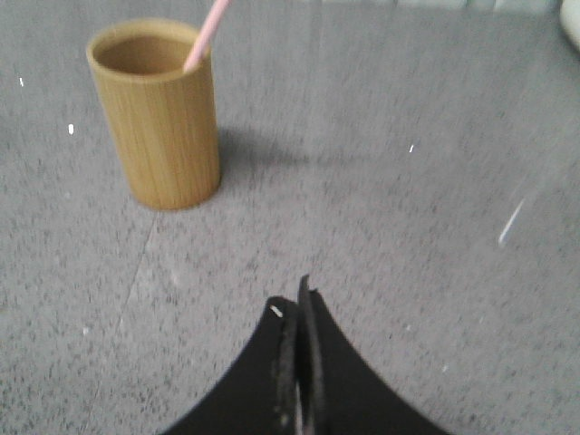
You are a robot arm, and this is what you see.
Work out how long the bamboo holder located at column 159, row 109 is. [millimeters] 146 mm
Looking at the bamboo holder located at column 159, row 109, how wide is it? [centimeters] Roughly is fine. 8 cm
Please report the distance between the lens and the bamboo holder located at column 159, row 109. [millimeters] 296 mm
